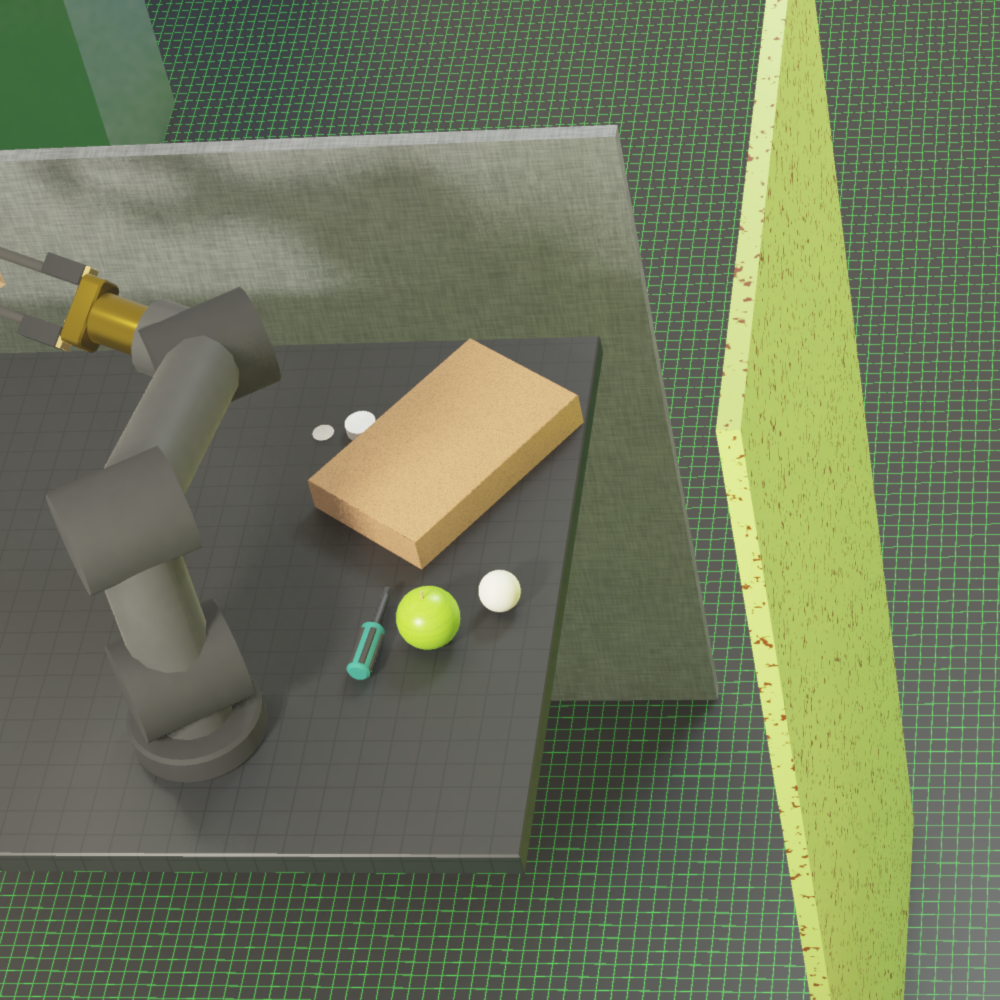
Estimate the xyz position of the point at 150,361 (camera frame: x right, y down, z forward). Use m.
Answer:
(-0.363, -0.144, 3.482)

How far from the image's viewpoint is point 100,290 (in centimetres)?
352.9

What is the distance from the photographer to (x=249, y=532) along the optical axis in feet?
11.758

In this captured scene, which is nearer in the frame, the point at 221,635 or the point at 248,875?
the point at 221,635

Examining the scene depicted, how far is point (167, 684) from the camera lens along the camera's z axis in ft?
10.763

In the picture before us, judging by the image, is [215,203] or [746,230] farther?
[215,203]

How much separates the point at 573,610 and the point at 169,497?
51.03 inches

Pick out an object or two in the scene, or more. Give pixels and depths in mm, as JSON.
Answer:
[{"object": "ball", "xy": [499, 591], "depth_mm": 3416}, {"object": "coin", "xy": [323, 433], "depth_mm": 3667}]

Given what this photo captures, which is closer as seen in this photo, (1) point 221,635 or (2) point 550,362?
(1) point 221,635

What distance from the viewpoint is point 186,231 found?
396.4 centimetres

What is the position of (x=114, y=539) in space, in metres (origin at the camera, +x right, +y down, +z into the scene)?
(-0.362, 0.037, 3.150)

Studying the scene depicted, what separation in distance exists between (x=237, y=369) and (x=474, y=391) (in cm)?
29.4

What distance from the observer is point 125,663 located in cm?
328.2

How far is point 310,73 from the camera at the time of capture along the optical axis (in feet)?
18.181

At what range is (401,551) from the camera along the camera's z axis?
351.1 centimetres

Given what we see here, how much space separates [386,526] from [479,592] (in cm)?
13.5

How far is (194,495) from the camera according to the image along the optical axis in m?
3.636

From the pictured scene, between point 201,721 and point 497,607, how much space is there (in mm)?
327
